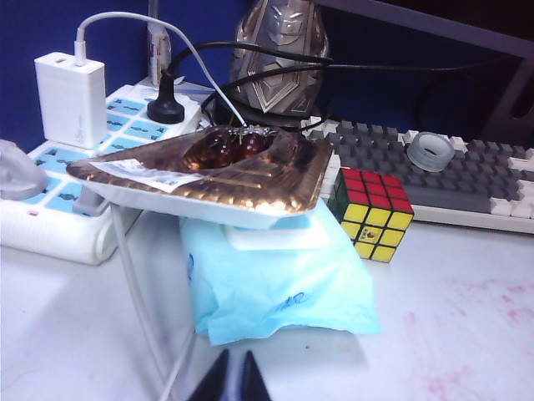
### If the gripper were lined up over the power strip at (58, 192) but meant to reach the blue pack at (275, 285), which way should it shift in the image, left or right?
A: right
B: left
A

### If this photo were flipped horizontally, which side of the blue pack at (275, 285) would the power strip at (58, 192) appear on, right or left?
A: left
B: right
B

